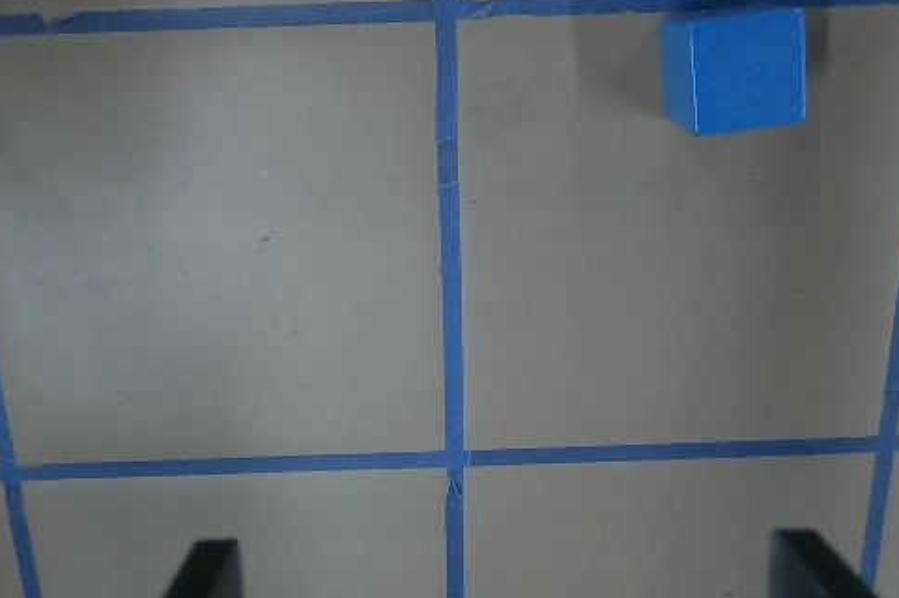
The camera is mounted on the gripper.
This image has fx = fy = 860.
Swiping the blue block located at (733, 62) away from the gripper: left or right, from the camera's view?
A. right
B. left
A

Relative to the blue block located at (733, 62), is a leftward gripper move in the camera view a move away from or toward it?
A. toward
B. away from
B

